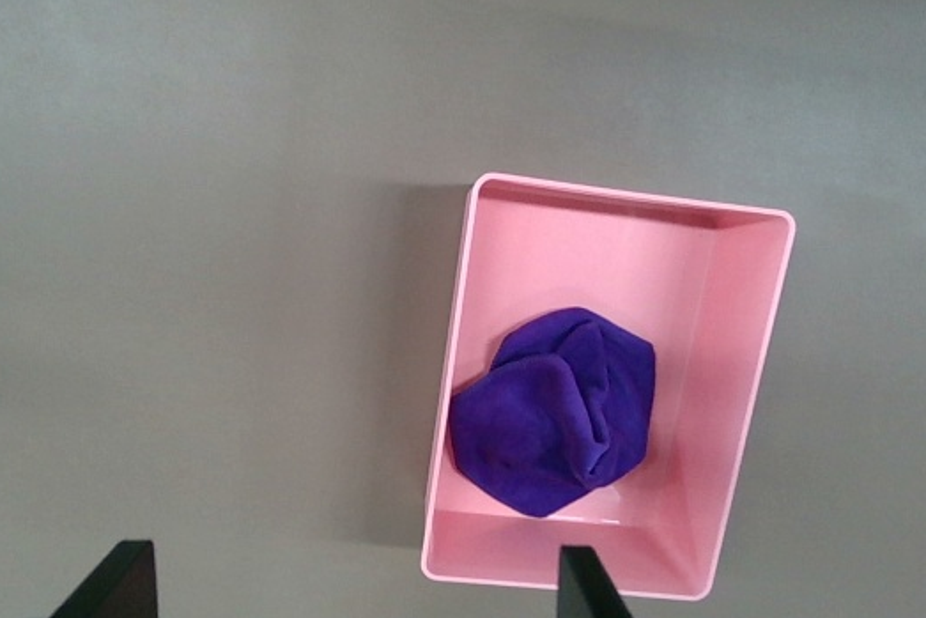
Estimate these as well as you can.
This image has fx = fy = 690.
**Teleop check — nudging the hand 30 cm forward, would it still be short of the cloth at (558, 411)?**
yes

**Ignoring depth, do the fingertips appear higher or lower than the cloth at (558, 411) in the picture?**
lower

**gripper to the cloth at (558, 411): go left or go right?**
right

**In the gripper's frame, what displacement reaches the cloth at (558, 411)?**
right 14.1 cm, then down 7.4 cm, then forward 41.0 cm

